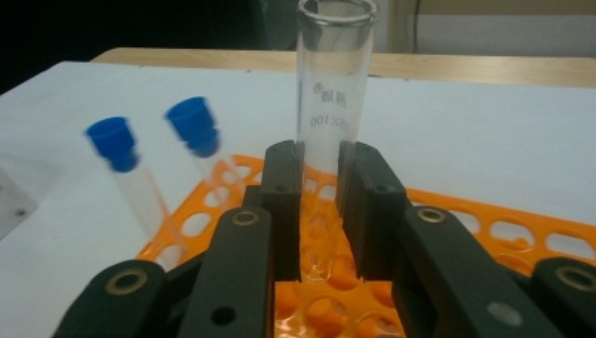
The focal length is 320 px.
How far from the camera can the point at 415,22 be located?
138.2 cm

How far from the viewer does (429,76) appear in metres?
0.384

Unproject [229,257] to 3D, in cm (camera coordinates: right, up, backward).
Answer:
(-1.3, -1.7, -6.2)

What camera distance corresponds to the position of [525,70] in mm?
363

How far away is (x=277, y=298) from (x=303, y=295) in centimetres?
1.2

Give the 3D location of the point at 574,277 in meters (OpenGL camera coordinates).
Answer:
(0.053, -0.021, -0.061)

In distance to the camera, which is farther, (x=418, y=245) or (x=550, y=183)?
(x=550, y=183)

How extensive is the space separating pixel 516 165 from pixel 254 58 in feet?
1.286

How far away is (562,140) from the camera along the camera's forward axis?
0.820ft

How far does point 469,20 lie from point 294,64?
1323mm

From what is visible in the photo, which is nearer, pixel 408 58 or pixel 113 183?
pixel 113 183

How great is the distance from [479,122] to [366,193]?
0.252m

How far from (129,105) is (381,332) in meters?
0.407

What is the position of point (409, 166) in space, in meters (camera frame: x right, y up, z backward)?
(0.089, 0.002, -0.257)

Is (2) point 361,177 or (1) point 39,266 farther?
(1) point 39,266

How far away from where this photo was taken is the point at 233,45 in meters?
1.471

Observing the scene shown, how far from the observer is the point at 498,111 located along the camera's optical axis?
0.287m

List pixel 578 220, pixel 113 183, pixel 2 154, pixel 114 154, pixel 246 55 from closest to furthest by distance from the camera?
pixel 114 154, pixel 578 220, pixel 113 183, pixel 2 154, pixel 246 55

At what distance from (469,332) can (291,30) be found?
78.91 inches

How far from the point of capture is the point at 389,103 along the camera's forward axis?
324 mm

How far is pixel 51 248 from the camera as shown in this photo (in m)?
0.256

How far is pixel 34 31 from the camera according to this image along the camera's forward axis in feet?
2.542

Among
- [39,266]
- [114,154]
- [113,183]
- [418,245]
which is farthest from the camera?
[113,183]
